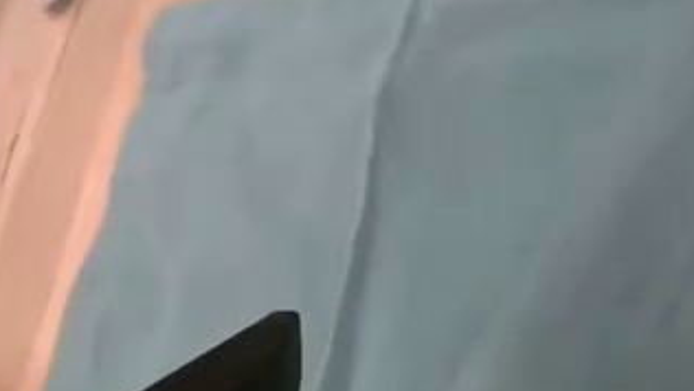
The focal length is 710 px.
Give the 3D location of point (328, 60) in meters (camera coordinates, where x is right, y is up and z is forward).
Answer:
(-0.005, 0.042, 0.224)

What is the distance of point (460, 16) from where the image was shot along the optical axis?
0.20 meters

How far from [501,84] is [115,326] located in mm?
143

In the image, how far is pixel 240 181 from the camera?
226 mm

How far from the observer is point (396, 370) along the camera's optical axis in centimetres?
17.3

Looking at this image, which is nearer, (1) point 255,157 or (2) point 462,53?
(2) point 462,53

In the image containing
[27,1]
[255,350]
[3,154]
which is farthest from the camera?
[27,1]

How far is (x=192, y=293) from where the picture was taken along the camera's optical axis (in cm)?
22.0

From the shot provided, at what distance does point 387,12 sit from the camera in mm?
218

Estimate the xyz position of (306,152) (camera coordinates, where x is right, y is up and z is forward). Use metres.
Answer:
(-0.012, 0.013, 0.215)

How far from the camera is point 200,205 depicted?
9.12 inches

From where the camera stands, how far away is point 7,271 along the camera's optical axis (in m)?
0.28

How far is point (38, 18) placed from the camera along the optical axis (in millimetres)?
332

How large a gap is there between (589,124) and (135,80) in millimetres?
176

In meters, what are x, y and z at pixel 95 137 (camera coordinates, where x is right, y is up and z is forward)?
(-0.093, 0.021, 0.276)

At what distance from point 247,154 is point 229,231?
0.084 ft

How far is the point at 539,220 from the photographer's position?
6.54 inches

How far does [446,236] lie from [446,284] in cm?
1.3

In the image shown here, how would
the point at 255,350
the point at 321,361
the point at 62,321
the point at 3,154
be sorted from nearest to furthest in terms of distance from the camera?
the point at 255,350 < the point at 321,361 < the point at 62,321 < the point at 3,154

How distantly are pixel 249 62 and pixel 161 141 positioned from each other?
42 millimetres

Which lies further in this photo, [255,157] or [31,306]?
[31,306]

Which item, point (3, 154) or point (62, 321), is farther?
point (3, 154)
